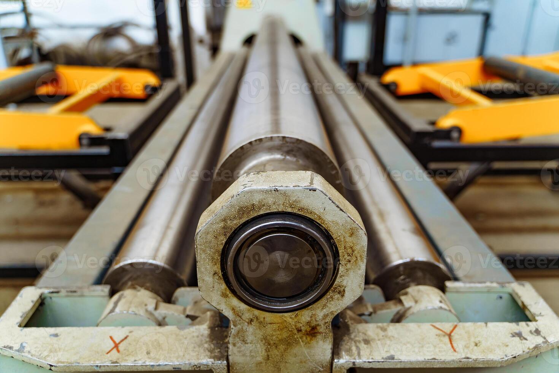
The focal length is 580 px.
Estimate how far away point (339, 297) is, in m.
0.911
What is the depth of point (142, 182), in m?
1.615
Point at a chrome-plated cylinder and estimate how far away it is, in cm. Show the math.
Pixel: (178, 203)
Opposite edges: (142, 286), (245, 48)
Size in the image = sqrt((245 - 142)**2 + (286 - 48)**2) = 259 px
Actual size ~ 62.1 cm
Depth = focal length * actual size / size in the image = 580 * 62.1 / 259 = 139.1 cm
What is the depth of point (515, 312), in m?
1.113
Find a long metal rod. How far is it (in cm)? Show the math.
Pixel: (377, 204)
Opposite edges: (301, 48), (417, 284)
Size in the image = sqrt((417 - 301)**2 + (284 - 48)**2) = 263 px
Actual size ~ 63.1 cm
Depth = focal length * actual size / size in the image = 580 * 63.1 / 263 = 139.2 cm
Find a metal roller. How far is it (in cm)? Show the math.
Pixel: (277, 149)
Opposite edges: (272, 17), (281, 310)
Size in the image = sqrt((281 - 272)**2 + (310 - 17)**2) = 293 px
Actual size ~ 55.1 cm
Depth = focal length * actual size / size in the image = 580 * 55.1 / 293 = 109.1 cm
